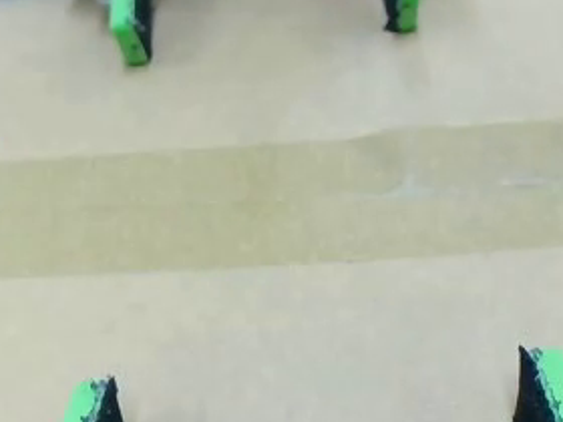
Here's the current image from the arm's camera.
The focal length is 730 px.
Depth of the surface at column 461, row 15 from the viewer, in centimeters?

Its depth is about 24.8 cm.

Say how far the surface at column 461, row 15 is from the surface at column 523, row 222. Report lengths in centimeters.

That's roughly 9.5 cm.

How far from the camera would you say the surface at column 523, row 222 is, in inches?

Its depth is about 7.3 in.

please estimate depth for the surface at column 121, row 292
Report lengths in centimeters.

I'd say 18.2 cm.

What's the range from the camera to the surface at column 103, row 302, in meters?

Depth: 0.180 m.

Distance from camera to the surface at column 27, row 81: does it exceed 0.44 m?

No

